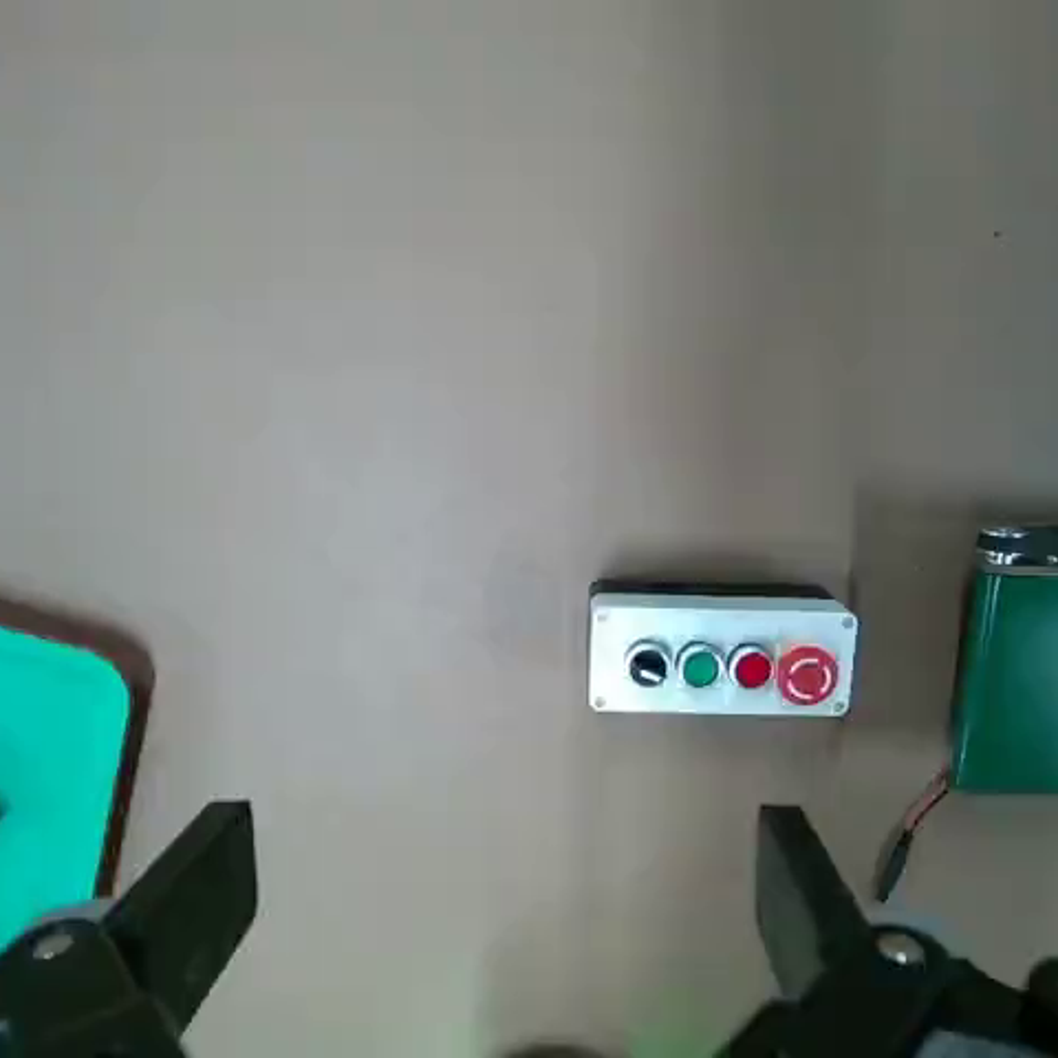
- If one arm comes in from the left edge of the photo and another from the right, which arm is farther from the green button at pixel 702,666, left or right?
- left
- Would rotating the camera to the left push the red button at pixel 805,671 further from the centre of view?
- yes
